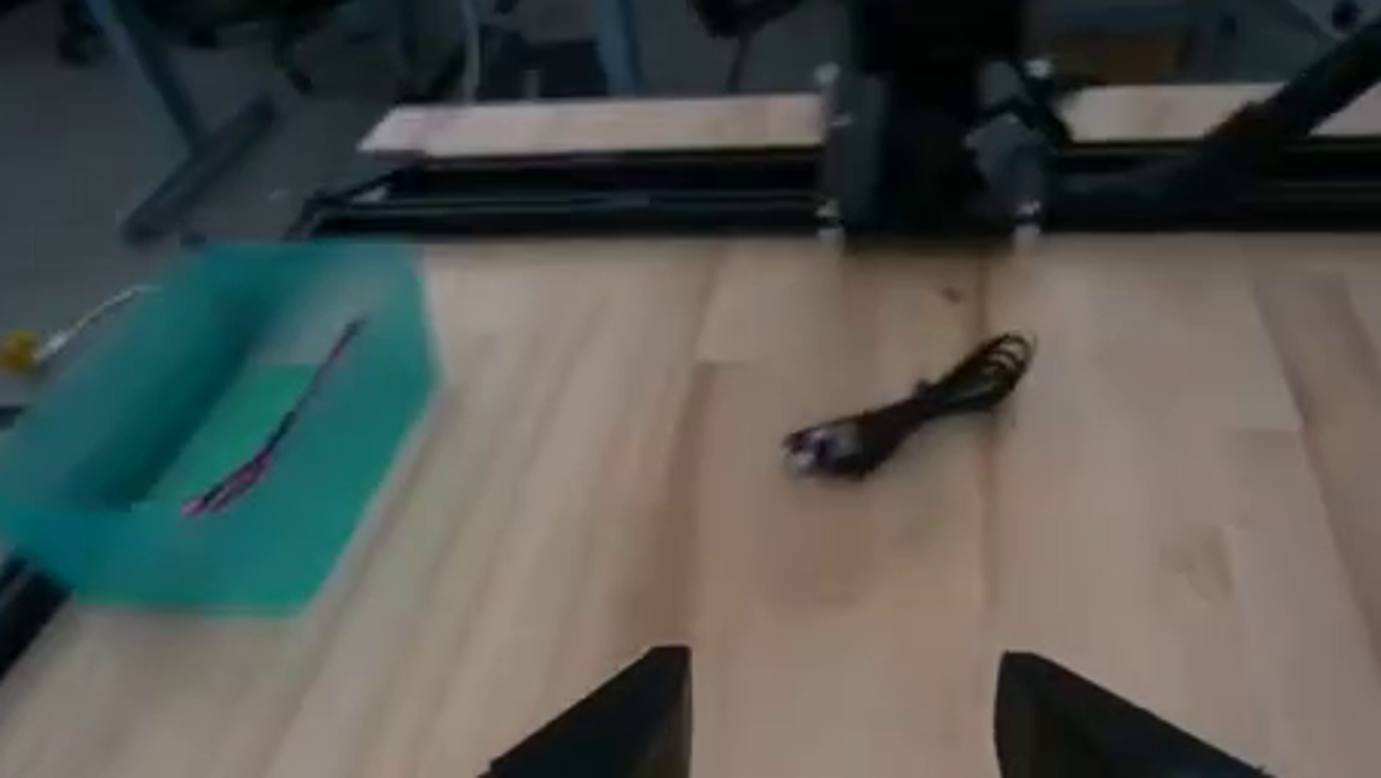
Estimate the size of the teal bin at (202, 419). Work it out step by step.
Real size ~ 20.6 cm
Opposite edges: (83, 599), (400, 244)
Size in pixels = sqrt((400 - 83)**2 + (599 - 244)**2) = 476 px
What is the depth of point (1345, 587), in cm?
37.2
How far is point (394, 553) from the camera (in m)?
0.422
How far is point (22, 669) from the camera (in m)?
0.394
